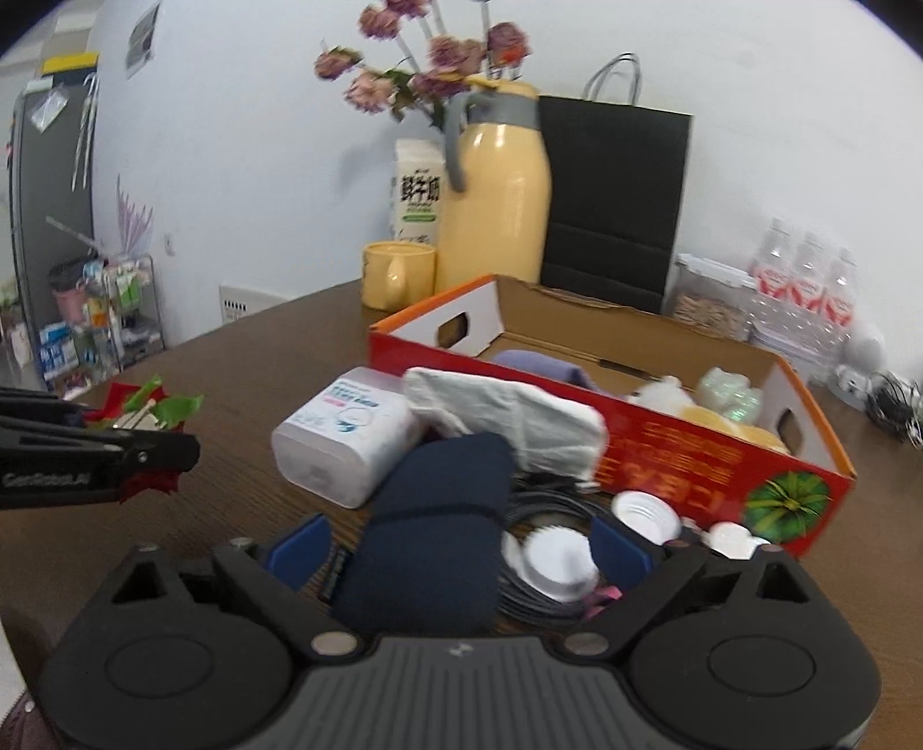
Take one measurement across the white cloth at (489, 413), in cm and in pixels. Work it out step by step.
True size ≈ 11.7 cm
Edge pixels: (404, 382), (602, 455)
Apparent size = √((602 − 404)² + (455 − 382)²) = 211 px
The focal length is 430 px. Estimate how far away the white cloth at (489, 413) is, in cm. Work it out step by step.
Distance = focal length × true size / apparent size = 430 × 11.7 / 211 = 23.8 cm
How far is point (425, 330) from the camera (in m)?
0.331
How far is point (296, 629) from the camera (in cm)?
5.8
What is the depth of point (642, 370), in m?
0.426
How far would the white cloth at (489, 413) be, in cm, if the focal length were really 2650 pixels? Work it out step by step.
Distance = focal length × true size / apparent size = 2650 × 11.7 / 211 = 146.9 cm
